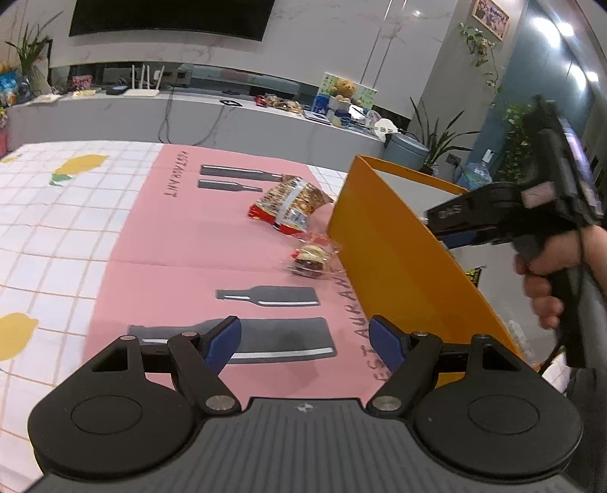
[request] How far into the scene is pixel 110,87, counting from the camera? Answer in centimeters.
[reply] 114.3 centimeters
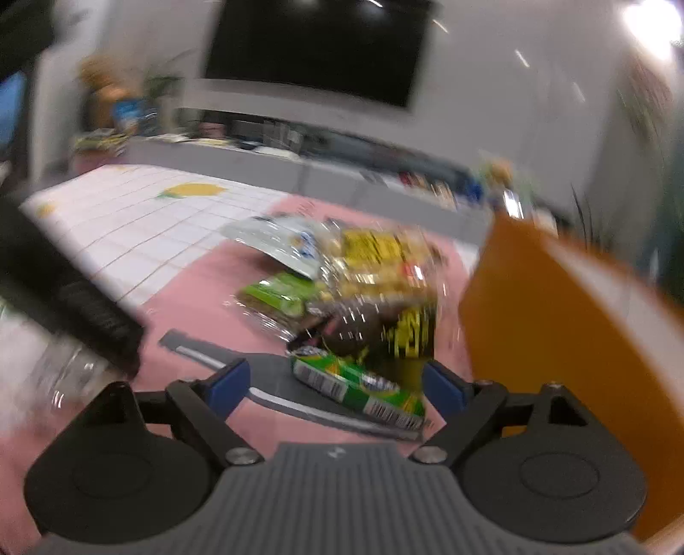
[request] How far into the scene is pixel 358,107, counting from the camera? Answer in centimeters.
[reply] 153.9 centimeters
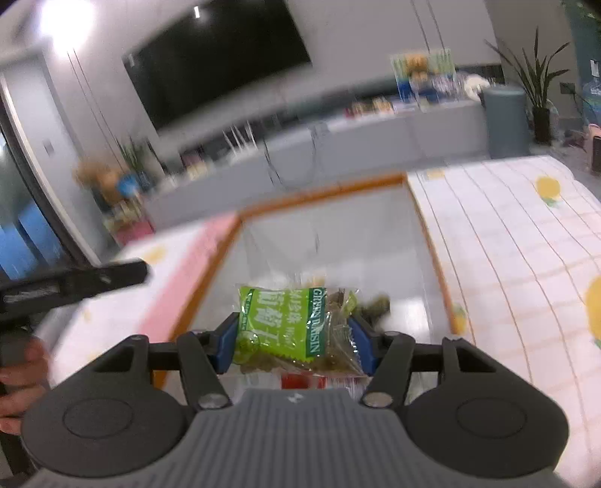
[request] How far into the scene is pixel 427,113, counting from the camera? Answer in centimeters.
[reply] 124.3 centimeters
